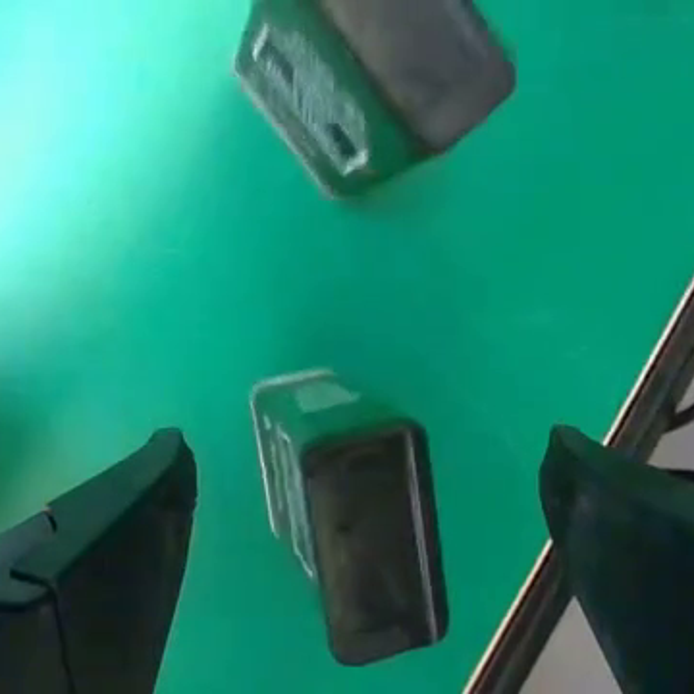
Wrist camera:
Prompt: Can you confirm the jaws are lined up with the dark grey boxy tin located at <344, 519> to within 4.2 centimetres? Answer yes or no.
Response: Yes

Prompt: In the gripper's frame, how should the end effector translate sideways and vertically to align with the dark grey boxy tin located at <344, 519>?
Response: 0.2 centimetres left, then 2.9 centimetres down

